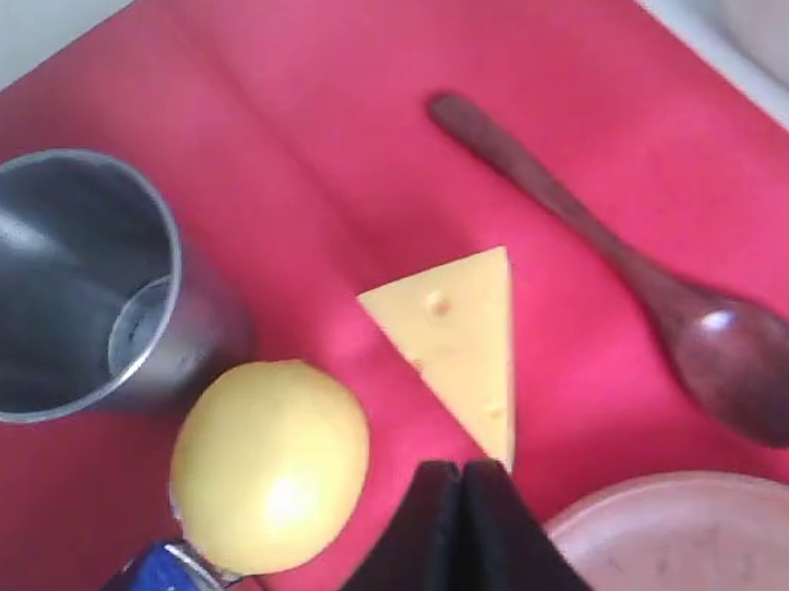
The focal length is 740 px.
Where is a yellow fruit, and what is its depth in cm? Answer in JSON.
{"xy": [270, 458], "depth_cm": 20.8}
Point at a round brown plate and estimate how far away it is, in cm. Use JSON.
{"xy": [761, 584], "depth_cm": 22.1}
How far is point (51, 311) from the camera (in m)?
0.254
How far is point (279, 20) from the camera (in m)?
0.309
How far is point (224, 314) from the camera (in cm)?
24.0
